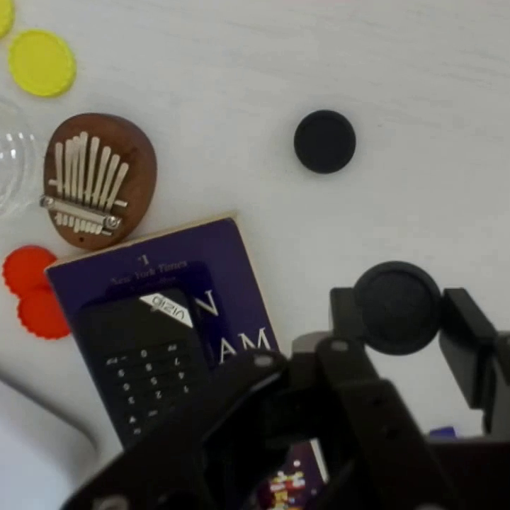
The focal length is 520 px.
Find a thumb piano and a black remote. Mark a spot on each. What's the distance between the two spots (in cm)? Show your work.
Thumb piano: at (135, 163), depth ≈ 25.6 cm
Black remote: at (156, 367), depth ≈ 24.5 cm
Offset in the image plane ≈ 9.9 cm
Depth offset = 25.6 − 24.5 = 1.1 cm
Total distance = √(offset in the image plane² + depth offset²) = √(9.9² + 1.1²) = 10.0 cm
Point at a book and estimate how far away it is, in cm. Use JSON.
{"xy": [234, 284], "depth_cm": 25.6}
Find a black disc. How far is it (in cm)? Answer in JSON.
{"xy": [397, 303], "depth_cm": 16.9}
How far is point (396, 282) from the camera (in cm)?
17.1
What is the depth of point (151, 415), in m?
0.252
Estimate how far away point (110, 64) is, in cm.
26.0
